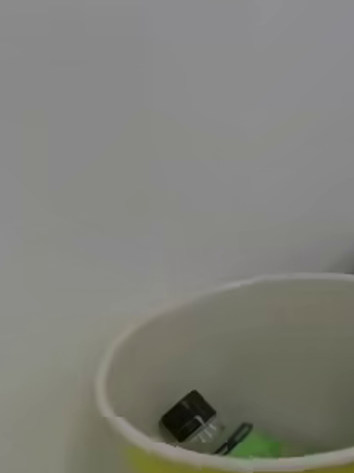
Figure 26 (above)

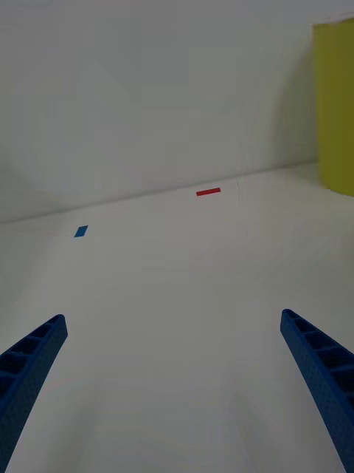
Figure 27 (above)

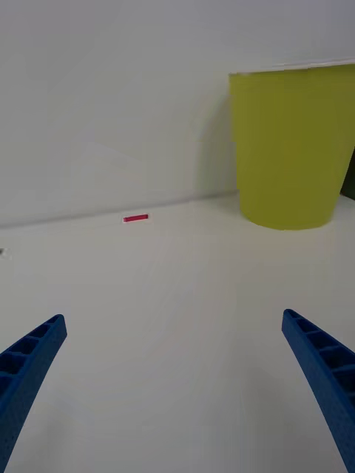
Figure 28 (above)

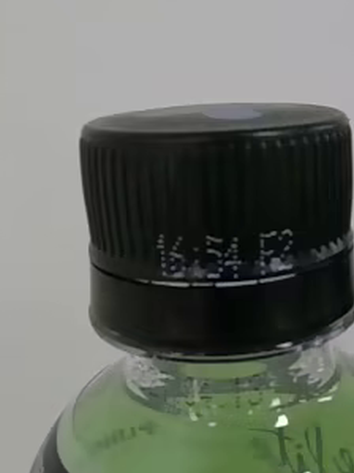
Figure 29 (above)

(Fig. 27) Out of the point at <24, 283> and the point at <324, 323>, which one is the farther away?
The point at <24, 283>
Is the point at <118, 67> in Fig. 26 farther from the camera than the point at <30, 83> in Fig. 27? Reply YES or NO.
NO
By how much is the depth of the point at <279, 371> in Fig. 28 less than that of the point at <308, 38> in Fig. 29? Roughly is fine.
81 millimeters
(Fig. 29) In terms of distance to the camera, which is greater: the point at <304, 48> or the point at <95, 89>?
The point at <304, 48>
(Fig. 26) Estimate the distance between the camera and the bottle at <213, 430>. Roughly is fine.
~431 millimeters
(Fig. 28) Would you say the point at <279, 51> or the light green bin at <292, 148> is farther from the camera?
The point at <279, 51>
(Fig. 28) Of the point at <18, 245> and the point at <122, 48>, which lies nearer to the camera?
The point at <122, 48>
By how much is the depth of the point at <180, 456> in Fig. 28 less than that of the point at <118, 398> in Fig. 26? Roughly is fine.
148 millimeters
